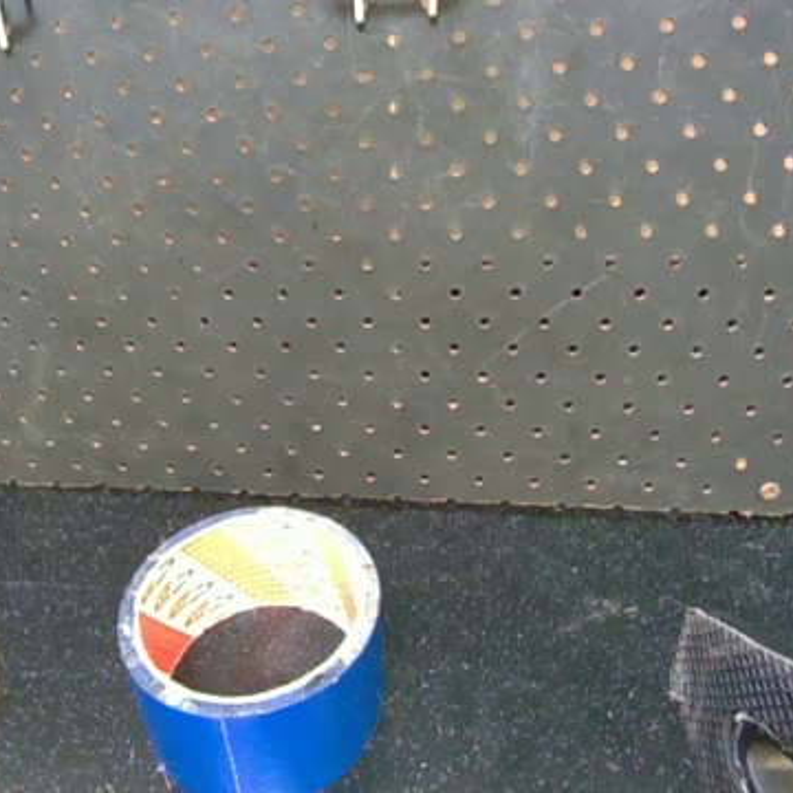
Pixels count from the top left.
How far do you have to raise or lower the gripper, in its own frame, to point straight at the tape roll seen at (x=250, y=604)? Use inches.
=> Move the gripper 5.3 in down.
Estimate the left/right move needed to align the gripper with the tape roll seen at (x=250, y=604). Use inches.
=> It comes to 1.5 in left.
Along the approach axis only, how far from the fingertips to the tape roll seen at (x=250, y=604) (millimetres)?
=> It's 143 mm.
